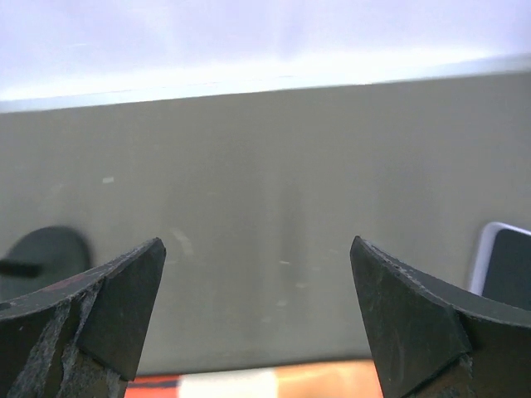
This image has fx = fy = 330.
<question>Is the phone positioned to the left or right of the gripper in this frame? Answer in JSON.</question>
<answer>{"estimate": "right"}</answer>
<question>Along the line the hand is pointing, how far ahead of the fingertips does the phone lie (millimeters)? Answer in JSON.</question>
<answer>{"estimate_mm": 63}</answer>
